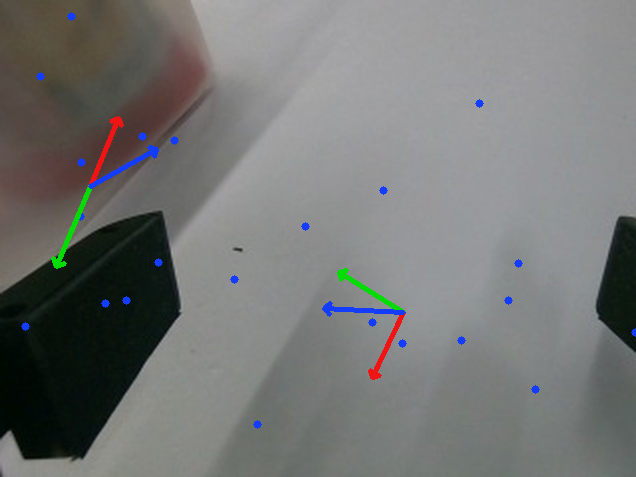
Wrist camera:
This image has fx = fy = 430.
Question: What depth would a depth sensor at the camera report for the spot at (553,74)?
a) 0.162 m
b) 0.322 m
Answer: a

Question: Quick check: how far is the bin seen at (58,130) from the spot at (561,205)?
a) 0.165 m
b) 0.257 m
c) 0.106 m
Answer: a

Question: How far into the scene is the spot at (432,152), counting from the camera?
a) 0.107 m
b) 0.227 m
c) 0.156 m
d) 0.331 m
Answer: c

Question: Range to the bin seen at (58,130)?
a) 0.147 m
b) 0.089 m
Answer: a

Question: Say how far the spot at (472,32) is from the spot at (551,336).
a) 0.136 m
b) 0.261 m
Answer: a

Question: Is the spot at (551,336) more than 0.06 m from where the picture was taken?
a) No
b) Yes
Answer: b

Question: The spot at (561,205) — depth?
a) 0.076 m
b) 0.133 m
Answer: b

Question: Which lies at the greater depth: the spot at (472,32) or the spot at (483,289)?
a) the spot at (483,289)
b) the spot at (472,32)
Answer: b

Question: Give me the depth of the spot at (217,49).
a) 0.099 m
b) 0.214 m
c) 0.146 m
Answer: b

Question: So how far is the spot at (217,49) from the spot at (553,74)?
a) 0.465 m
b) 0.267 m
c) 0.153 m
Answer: c

